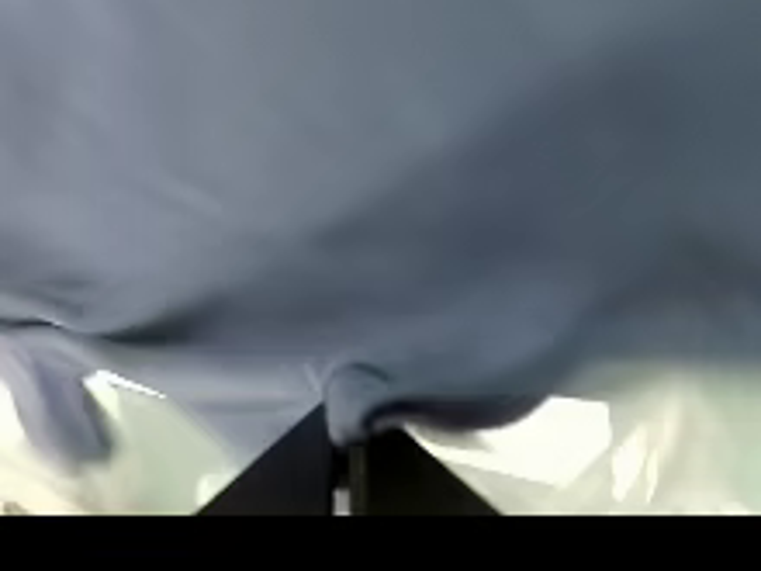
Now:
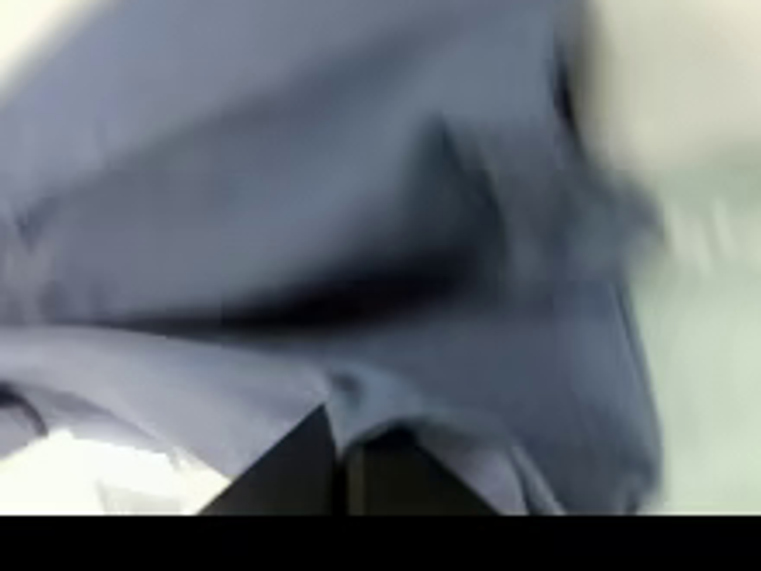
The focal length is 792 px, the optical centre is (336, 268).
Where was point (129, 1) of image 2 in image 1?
out of view
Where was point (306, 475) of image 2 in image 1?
on the gripper
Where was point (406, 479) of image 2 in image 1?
on the gripper
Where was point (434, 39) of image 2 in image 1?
out of view
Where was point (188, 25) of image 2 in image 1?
out of view
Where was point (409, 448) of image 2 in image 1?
on the gripper
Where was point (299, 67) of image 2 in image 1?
out of view
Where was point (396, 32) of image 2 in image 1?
out of view
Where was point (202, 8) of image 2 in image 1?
out of view
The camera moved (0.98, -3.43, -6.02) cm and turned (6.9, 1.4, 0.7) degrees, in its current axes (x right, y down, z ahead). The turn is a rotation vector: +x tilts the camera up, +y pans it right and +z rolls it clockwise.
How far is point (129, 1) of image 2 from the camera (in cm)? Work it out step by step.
Same point in image 1: out of view, so can't triangulate
Estimated depth ≈ 31.2 cm
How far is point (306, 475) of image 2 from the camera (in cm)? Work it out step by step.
Same point in image 1: it moves with the camera, so can't triangulate
Estimated depth ≈ 14.6 cm
